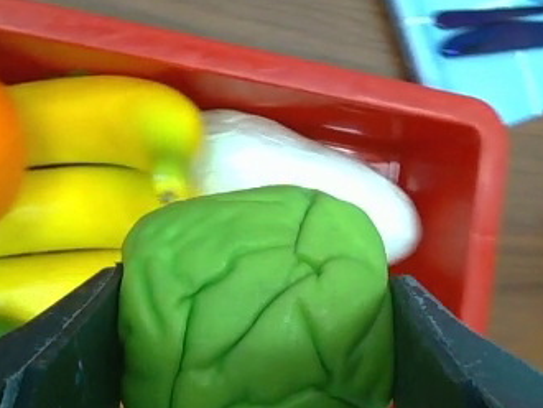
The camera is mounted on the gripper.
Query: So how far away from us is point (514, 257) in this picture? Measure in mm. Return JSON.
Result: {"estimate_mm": 372}
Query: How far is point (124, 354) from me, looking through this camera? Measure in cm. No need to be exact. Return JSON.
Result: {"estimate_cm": 13}
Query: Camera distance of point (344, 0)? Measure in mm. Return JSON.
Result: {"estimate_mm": 344}
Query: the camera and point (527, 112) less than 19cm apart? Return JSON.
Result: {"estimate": false}
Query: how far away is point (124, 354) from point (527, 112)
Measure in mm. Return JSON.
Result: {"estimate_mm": 314}
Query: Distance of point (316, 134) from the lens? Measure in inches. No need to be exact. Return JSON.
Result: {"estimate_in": 12}
